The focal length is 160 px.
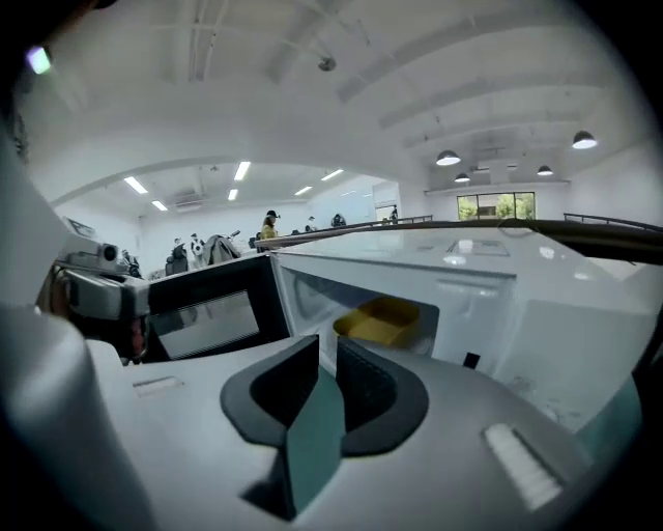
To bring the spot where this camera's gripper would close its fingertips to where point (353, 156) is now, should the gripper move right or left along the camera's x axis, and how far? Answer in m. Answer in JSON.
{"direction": "right", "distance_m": 0.584}

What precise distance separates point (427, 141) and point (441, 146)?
610 millimetres

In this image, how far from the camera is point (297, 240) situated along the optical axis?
1.028m

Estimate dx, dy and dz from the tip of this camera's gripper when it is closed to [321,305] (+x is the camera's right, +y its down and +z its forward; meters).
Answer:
(-0.010, 0.064, 0.293)

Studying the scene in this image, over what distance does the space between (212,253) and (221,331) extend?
1.597 metres

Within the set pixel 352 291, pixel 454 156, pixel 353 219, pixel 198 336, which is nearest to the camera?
pixel 198 336

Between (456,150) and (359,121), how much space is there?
3611 mm

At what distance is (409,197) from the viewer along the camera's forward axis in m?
4.889

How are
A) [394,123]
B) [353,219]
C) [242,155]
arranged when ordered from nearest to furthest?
[242,155], [394,123], [353,219]

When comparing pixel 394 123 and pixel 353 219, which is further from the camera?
pixel 353 219

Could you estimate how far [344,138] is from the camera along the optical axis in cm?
288.0

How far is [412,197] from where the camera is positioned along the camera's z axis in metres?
4.994

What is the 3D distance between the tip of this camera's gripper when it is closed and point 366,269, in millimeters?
71

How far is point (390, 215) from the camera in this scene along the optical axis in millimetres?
5186

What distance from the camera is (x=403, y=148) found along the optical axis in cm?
412.0

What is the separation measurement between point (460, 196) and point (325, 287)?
7861 millimetres

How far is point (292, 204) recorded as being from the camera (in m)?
6.333

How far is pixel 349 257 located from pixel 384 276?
0.039 metres

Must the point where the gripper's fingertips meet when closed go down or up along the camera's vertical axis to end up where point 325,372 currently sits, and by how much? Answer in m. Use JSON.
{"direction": "down", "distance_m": 0.187}

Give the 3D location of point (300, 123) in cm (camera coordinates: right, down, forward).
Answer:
(-48.6, -246.2, 228.0)

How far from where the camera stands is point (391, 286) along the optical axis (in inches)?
4.99

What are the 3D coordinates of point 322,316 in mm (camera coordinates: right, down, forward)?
(-14, 145, 391)

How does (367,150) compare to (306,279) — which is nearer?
(306,279)

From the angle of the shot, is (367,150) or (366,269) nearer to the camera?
(366,269)

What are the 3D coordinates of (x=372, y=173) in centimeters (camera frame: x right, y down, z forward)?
(114.4, -223.7, 366.1)

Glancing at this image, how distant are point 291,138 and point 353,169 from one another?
1576 millimetres

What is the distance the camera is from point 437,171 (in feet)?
16.641
